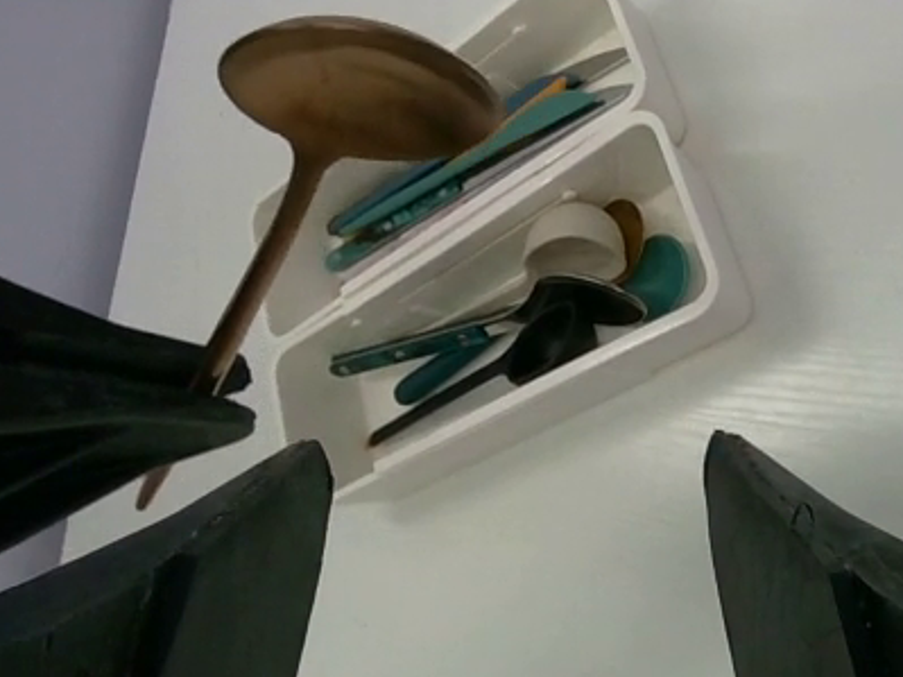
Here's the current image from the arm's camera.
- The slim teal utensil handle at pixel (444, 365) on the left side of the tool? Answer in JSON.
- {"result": true}
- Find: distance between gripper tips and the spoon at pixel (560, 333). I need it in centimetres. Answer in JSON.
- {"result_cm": 28.9}
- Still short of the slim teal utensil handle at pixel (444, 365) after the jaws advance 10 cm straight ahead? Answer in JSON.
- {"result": true}
